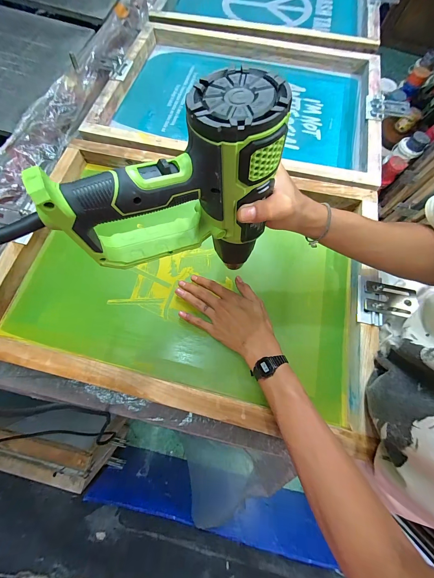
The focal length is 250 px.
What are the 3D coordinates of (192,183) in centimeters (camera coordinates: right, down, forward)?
(-2.0, -8.9, 20.2)

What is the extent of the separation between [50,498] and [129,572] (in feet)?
0.944

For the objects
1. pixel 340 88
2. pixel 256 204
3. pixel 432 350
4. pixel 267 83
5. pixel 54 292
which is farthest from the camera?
pixel 340 88

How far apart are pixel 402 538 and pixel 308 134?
0.684 m

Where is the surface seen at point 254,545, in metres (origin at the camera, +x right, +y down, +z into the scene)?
(0.101, 0.684, 0.717)

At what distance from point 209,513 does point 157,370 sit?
529 mm

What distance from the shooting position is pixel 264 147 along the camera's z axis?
172mm

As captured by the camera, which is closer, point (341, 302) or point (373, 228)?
point (373, 228)

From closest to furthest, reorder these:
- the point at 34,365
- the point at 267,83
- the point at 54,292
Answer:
the point at 267,83, the point at 34,365, the point at 54,292

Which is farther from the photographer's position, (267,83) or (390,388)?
(390,388)

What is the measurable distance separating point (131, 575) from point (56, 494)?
0.304 m

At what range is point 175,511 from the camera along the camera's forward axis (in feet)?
2.389

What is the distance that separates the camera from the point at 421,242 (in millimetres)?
324

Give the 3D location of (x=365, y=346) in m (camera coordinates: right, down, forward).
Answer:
(0.232, 0.087, 0.401)

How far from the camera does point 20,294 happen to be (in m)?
0.450

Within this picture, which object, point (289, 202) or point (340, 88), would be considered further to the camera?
point (340, 88)

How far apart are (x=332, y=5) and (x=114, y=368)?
121.4 cm

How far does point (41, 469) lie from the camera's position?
0.711 m

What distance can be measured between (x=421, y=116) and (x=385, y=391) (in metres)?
1.847

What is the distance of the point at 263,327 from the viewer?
15.09 inches

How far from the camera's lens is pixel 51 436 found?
749 mm

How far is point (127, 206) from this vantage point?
0.609ft

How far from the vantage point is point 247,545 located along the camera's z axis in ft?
2.325
